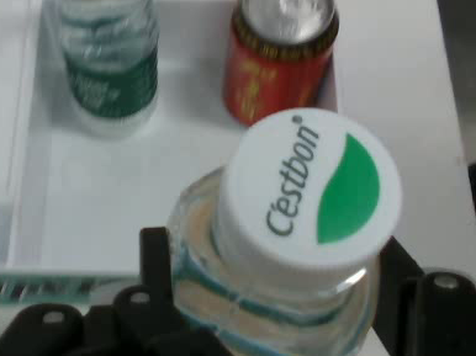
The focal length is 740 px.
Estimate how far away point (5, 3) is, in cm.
49.2
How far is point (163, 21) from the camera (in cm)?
51.3
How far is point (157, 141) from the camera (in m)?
0.529
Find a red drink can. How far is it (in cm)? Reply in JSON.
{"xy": [284, 19], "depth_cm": 43.6}
